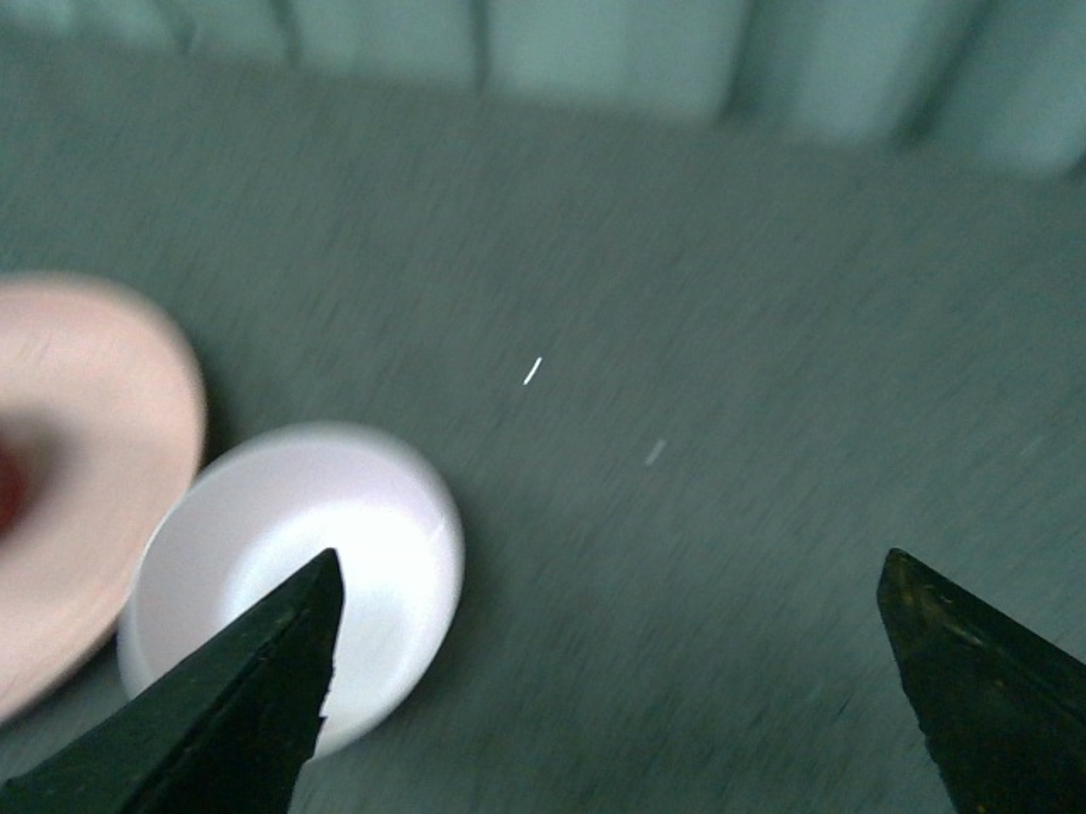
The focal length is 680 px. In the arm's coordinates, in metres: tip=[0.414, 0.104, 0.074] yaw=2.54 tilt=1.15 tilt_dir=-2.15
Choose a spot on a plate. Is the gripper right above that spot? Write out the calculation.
Plate: pixel (302, 490)
Where the gripper would land: (579, 768)
Error right in the image ≈ -0.114 m
Error up in the image ≈ 0.099 m
Image right, in the arm's axes = (cos(yaw), sin(yaw)) = (cos(2.54), sin(2.54)) = (-0.824, 0.566)
Image up, in the arm's axes = (-sin(yaw), cos(yaw)) = (-0.566, -0.824)
Move = error right · image right + error up · image up = -0.114 · (-0.824, 0.566) + 0.099 · (-0.566, -0.824) = (0.038, -0.146) m
New position = tip + move = (0.414, 0.104) + (0.038, -0.146) = (0.452, -0.042) m
Distance to move = √(0.038² + (-0.146)²) = 0.151 m
Lined up (within 0.02 m)? 0.151 ≥ 0.02, so no
